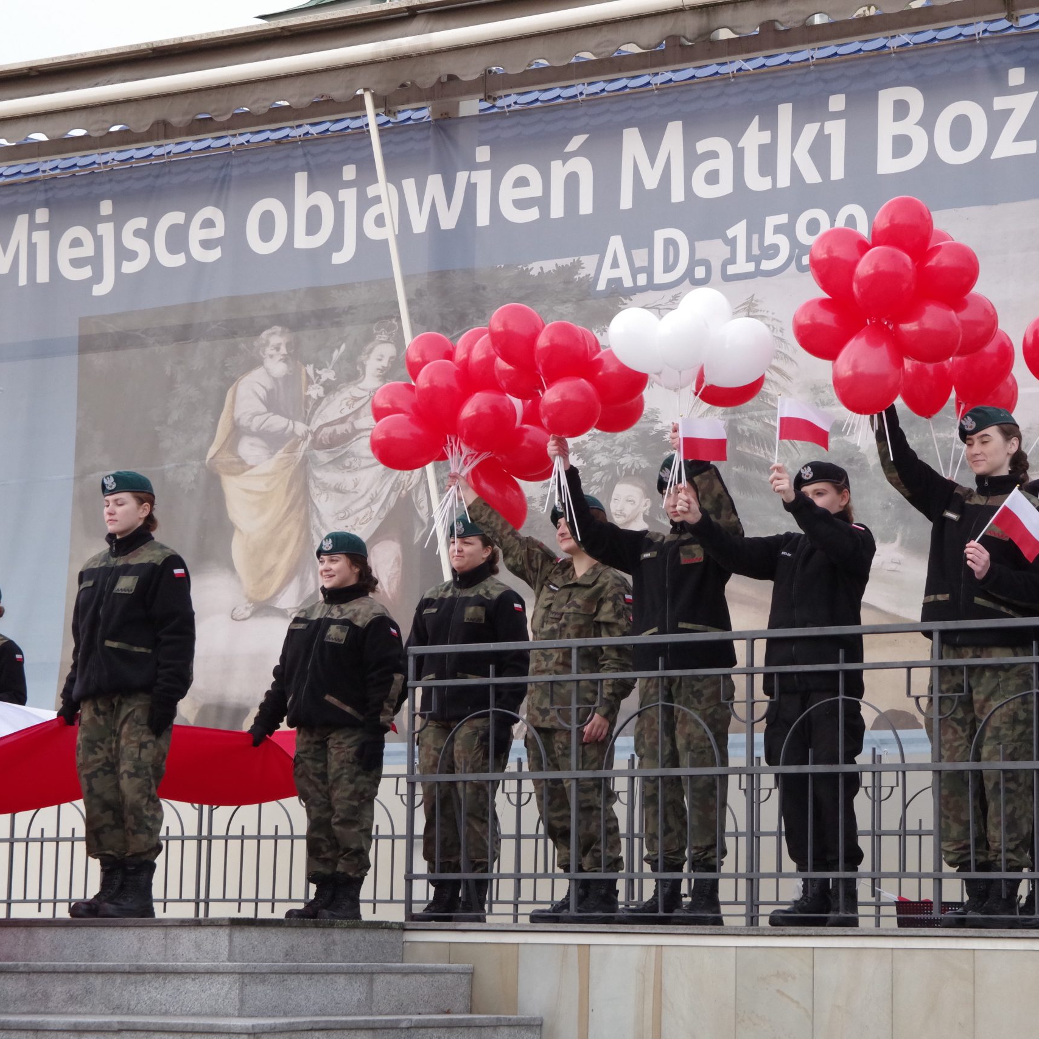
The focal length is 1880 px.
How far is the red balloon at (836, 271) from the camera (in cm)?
658.6
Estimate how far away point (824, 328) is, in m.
6.66
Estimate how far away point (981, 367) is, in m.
6.96
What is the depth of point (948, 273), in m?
6.49
